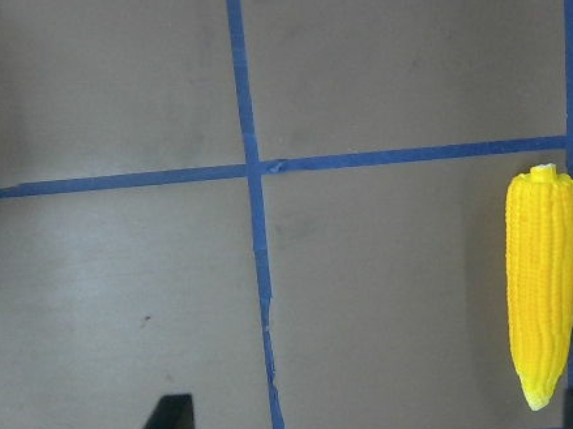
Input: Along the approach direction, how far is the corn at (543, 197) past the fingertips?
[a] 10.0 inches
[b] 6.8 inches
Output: a
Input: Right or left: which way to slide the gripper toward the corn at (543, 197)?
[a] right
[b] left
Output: a
